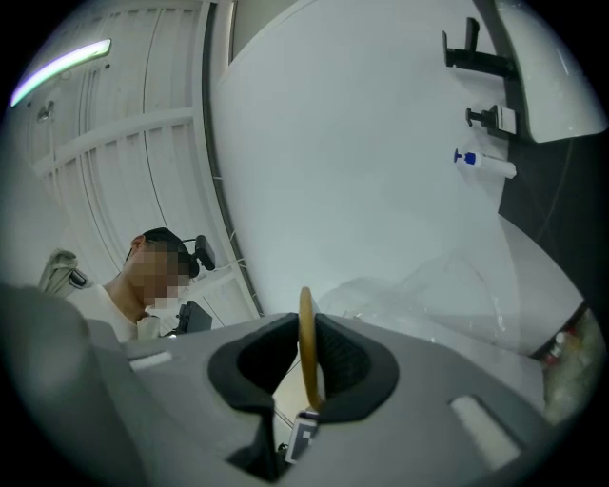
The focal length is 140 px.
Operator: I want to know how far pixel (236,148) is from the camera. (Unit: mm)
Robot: 901
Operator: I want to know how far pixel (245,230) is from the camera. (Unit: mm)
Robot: 1361
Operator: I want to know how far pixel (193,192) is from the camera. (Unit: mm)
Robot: 1263
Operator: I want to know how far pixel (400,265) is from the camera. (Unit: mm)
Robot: 496
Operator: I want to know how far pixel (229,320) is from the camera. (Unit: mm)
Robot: 2122
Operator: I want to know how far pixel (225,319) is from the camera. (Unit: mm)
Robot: 2046
